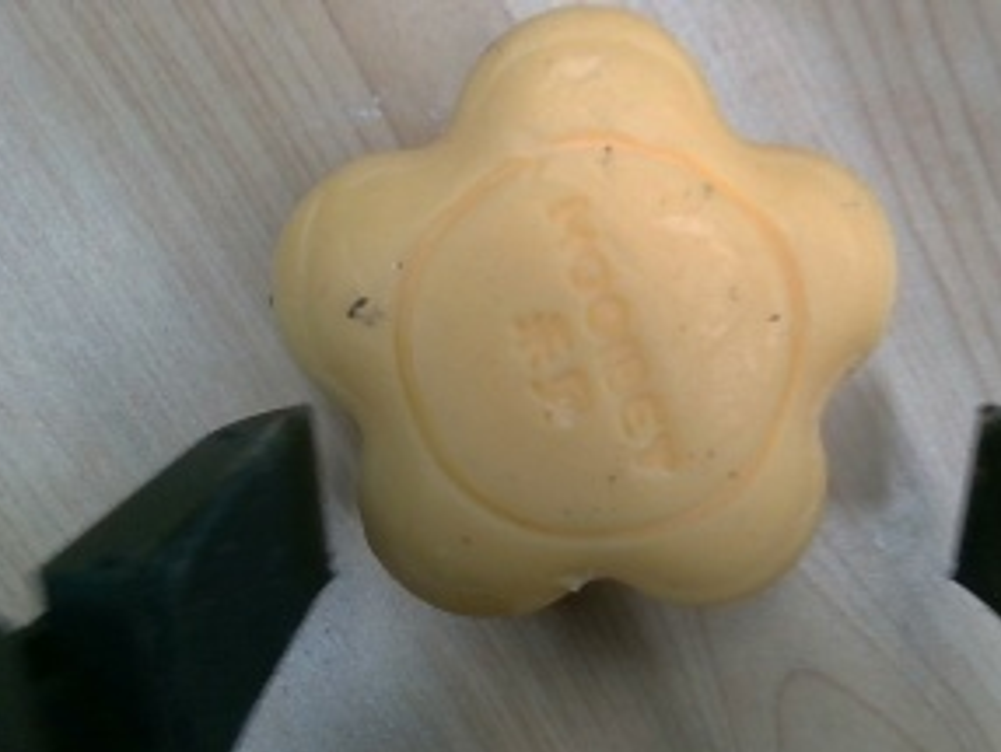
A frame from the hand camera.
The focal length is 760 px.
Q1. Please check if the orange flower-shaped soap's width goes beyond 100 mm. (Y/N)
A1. N

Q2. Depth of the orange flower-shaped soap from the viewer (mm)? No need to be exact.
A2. 63 mm

